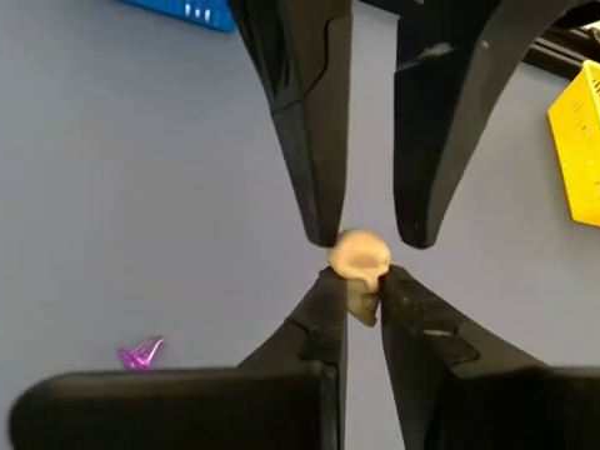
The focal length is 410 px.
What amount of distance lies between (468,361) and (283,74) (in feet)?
0.228

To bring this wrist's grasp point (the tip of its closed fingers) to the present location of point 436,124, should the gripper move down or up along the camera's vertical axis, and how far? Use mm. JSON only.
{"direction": "up", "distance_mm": 44}

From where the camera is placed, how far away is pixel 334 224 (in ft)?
0.326

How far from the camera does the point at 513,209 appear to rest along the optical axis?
0.337 metres

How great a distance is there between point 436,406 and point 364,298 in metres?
0.038

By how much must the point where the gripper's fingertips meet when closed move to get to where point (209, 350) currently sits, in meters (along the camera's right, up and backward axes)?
(-0.067, -0.051, -0.119)

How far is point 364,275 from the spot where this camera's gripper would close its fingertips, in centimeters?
1.2

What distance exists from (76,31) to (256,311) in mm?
227

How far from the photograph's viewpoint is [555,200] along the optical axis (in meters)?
0.356

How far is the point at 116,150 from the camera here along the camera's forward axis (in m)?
0.259

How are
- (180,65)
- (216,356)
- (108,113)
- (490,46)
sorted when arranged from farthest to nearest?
(180,65)
(108,113)
(216,356)
(490,46)

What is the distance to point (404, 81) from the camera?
12.0 centimetres

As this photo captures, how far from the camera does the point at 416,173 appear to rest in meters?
0.109

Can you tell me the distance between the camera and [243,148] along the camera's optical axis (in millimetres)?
285

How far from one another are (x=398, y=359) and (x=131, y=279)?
7.32 inches

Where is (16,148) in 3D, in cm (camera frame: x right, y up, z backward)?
(-16.3, 4.4, -24.2)

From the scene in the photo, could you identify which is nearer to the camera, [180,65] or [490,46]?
[490,46]

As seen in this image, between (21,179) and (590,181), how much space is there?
42.0 centimetres

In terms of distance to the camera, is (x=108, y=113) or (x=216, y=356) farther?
(x=108, y=113)

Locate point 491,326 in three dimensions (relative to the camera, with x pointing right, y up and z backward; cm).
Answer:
(13.9, -7.4, -28.5)

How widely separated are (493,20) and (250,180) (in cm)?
20.2

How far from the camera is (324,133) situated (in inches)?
3.57

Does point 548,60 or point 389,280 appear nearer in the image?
point 389,280

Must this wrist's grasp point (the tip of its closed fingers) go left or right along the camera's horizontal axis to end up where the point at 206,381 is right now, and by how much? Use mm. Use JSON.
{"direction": "left", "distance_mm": 25}

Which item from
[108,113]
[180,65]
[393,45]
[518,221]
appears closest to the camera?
[108,113]

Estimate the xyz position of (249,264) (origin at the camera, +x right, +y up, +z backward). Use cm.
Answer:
(-3.1, -2.4, -25.3)

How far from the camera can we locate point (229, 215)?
26.3cm
